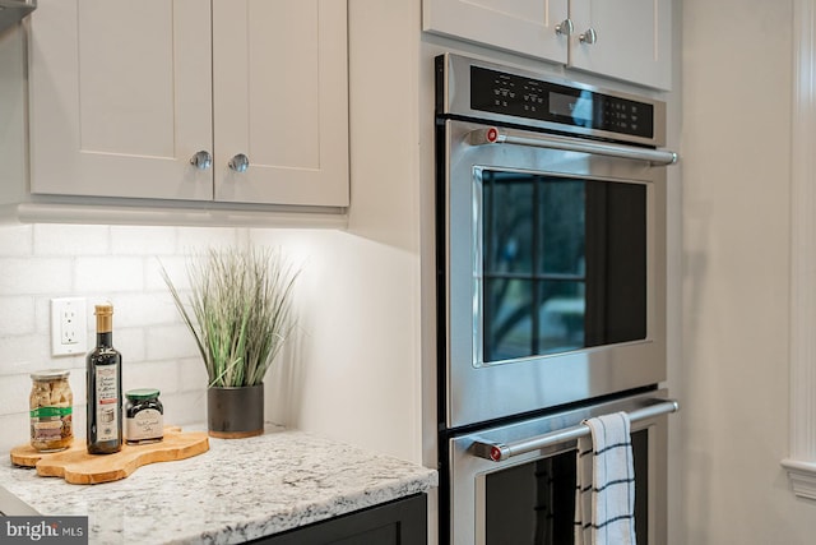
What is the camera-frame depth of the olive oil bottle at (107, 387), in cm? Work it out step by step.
Edges: (105, 303), (104, 454)
Physical span across the view ≈ 29.3 cm
Span in the image = sqrt((105 - 104)^2 + (454 - 303)^2) = 151 px
Focal length ≈ 780 px
Depth = focal length * physical span / span in the image = 780 * 29.3 / 151 = 151.4 cm
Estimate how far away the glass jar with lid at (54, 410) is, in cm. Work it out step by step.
Edges: (51, 370), (50, 451)
Physical span across the view ≈ 16.0 cm
Span in the image = sqrt((51 - 50)^2 + (451 - 370)^2) = 81 px
Depth = focal length * physical span / span in the image = 780 * 16.0 / 81 = 154.1 cm
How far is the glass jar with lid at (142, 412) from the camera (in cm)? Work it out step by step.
Edges: (145, 388), (144, 443)
Physical span across the view ≈ 11.2 cm
Span in the image = sqrt((145 - 144)^2 + (443 - 388)^2) = 55 px
Depth = focal length * physical span / span in the image = 780 * 11.2 / 55 = 158.8 cm
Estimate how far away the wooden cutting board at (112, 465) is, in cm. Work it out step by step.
Edges: (13, 465), (210, 441)
Physical span across the view ≈ 38.0 cm
Span in the image = sqrt((210 - 13)^2 + (465 - 441)^2) = 198 px
Depth = focal length * physical span / span in the image = 780 * 38.0 / 198 = 149.7 cm
